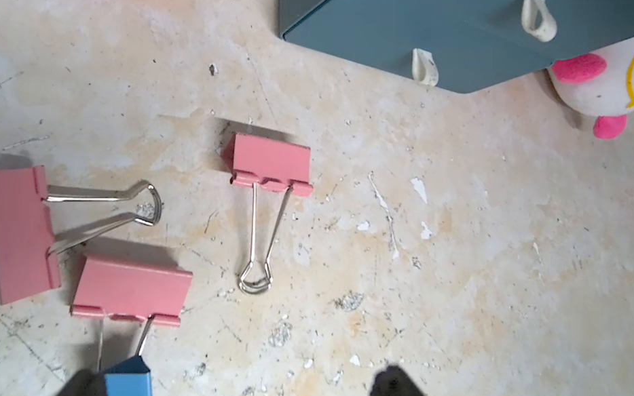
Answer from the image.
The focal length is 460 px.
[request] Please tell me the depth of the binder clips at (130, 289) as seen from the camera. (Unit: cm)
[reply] 20.4 cm
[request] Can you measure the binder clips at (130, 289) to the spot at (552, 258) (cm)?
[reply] 37.4 cm
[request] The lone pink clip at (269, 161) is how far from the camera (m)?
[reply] 0.251 m
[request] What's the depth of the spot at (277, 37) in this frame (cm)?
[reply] 28.8 cm
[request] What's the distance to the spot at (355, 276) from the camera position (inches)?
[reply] 11.9 in
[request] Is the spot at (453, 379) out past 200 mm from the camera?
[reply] yes
